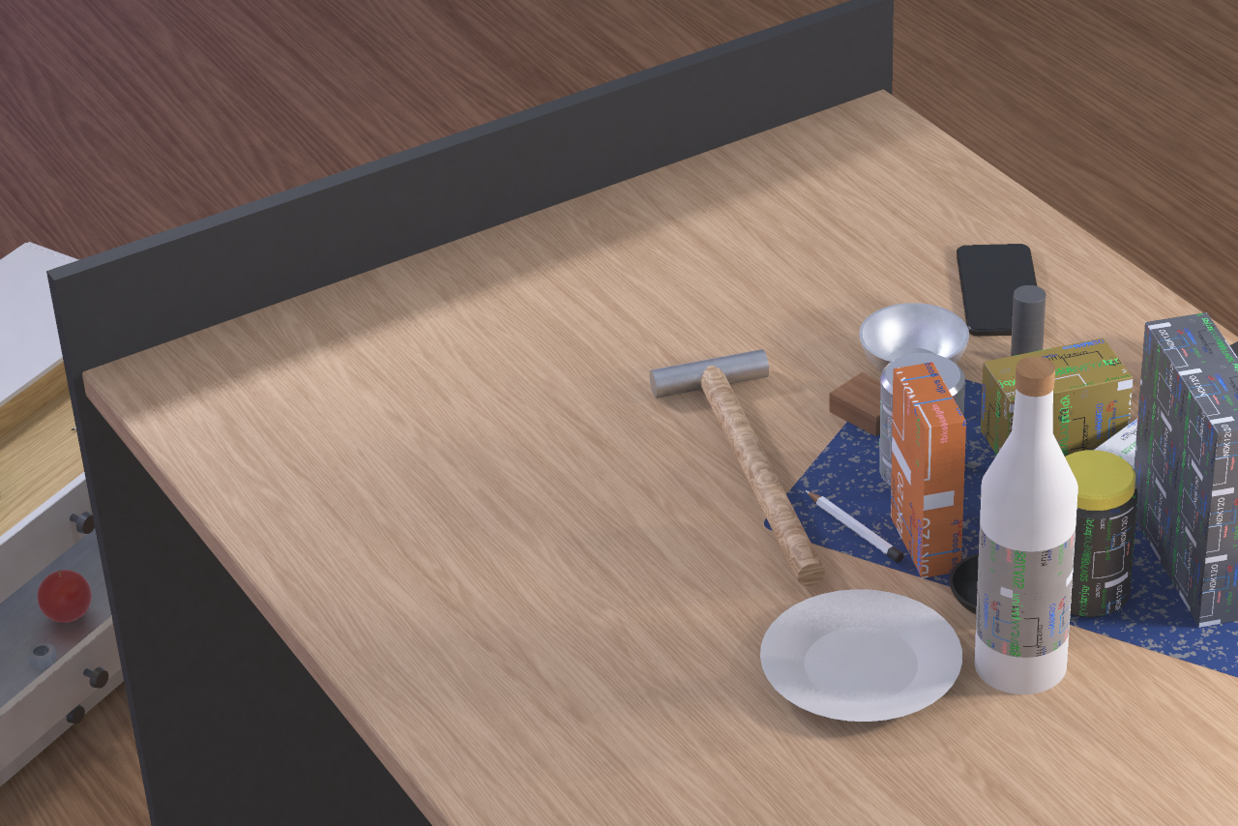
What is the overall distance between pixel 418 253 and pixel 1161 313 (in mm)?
747

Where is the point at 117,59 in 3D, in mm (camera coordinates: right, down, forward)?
(-913, -644, 5289)

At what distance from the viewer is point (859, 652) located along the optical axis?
2424 millimetres

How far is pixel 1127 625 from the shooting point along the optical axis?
2.443 m

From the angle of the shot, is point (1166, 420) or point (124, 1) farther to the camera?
point (124, 1)

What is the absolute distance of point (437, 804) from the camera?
2.304 meters

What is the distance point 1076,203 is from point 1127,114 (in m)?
0.305

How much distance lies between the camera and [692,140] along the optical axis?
10.103ft

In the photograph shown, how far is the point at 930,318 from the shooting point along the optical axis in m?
2.776

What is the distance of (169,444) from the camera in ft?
8.894

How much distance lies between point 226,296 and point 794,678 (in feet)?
2.566

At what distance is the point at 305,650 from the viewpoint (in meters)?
2.470

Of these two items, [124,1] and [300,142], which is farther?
[124,1]

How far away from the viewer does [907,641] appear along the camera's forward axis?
2.432m

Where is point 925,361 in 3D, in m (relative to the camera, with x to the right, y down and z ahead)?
(0.272, -0.046, 2.576)

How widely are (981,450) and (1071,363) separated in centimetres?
11.5

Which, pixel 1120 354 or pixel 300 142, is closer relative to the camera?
pixel 1120 354
